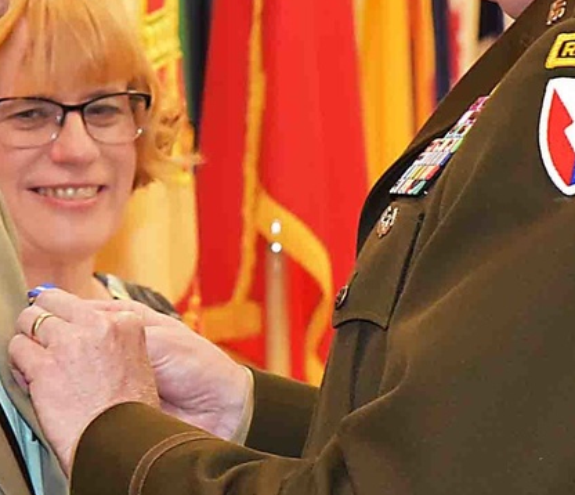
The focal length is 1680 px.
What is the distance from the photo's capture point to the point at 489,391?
1224mm

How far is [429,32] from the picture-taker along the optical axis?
16.5 feet

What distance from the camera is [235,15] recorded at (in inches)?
162

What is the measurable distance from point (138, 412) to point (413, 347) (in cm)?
33

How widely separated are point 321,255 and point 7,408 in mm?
2322

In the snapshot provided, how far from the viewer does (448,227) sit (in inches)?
50.0

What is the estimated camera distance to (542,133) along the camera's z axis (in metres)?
1.24

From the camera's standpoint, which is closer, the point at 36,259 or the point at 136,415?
the point at 136,415

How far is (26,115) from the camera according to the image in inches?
100

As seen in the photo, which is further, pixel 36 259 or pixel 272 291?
pixel 272 291

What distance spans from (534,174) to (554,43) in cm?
11

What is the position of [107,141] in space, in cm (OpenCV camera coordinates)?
(-28, -16, 260)

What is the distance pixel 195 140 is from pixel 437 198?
300cm

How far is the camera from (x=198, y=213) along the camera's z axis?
13.8 ft

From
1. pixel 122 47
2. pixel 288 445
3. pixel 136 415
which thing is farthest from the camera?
pixel 122 47

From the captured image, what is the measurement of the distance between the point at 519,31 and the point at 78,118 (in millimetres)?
1211

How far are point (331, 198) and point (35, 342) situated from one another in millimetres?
2632

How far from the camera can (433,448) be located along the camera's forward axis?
4.05 ft

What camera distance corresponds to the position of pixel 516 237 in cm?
124

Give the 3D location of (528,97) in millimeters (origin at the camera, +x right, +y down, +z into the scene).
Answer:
(179, -112, 1258)

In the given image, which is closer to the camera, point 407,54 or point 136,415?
point 136,415

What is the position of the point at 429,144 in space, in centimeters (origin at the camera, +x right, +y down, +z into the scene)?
(12, -9, 148)

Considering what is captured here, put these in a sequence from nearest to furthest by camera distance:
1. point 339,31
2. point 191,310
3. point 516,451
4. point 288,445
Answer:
point 516,451 → point 288,445 → point 191,310 → point 339,31
